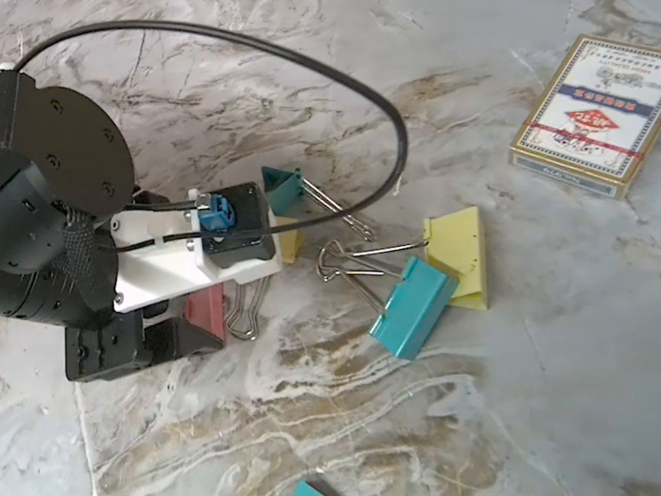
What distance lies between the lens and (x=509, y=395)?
0.368 m

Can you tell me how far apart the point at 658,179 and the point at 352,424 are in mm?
211

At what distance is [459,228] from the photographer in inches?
15.43

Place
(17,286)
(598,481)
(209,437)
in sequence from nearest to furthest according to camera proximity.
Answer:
1. (17,286)
2. (598,481)
3. (209,437)

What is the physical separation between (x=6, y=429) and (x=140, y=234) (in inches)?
8.31

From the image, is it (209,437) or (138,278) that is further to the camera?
(209,437)

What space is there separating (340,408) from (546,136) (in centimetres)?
19.2

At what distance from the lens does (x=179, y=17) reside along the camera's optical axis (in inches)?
21.68

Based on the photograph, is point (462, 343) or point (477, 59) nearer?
point (462, 343)

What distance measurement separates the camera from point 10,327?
1.423 ft

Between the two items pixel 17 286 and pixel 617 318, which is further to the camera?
pixel 617 318

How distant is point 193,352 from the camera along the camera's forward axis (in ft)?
1.210

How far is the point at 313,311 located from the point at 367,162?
11.0 centimetres

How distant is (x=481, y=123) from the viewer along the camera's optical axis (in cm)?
44.2

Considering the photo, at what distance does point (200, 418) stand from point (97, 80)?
0.331 m

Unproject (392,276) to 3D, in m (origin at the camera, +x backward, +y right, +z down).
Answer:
(-0.406, 0.033, 0.016)

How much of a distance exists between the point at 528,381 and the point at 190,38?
372 millimetres

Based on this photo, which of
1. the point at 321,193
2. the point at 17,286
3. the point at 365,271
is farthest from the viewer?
the point at 321,193

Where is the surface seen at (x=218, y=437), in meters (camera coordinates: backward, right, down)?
(-0.376, -0.071, 0.111)

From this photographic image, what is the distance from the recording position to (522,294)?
390 millimetres

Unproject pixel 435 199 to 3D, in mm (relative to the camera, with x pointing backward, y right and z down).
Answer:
(-424, 60, -31)

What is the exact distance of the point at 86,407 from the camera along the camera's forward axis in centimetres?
39.6

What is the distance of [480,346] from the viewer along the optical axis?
38.1cm
